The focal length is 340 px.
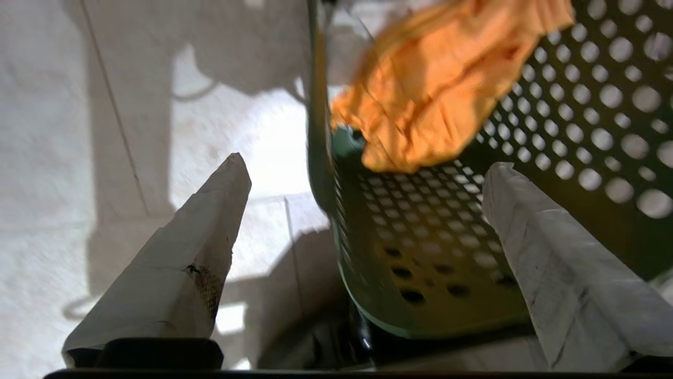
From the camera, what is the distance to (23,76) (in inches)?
16.24

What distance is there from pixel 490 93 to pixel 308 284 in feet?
1.330

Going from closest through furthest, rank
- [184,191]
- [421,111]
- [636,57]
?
[636,57]
[421,111]
[184,191]

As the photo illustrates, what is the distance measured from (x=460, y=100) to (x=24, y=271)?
2.026ft

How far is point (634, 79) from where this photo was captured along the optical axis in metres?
0.259

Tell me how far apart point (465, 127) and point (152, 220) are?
439 millimetres

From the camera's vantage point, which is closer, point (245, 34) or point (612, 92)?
point (612, 92)

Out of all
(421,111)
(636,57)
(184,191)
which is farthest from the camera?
(184,191)

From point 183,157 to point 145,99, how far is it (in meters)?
0.087

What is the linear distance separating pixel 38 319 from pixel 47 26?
41.1 cm

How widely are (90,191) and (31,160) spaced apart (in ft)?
0.245

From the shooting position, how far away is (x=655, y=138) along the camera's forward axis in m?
0.243

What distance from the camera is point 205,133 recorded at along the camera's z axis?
0.476 metres

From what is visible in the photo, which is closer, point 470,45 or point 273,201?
point 470,45

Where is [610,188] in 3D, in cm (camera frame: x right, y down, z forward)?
(21.6, 0.0, 26.5)

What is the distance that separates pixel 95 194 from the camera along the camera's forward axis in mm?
469

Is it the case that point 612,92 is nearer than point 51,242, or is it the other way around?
point 612,92

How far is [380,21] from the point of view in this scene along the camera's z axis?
0.340 m

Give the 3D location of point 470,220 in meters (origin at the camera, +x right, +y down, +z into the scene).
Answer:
(0.137, 0.031, 0.345)

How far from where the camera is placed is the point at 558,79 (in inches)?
12.90

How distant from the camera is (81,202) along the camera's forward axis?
0.468 metres

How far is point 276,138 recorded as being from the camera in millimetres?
498

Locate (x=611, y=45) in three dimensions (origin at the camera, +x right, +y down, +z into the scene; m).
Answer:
(0.225, -0.116, 0.276)
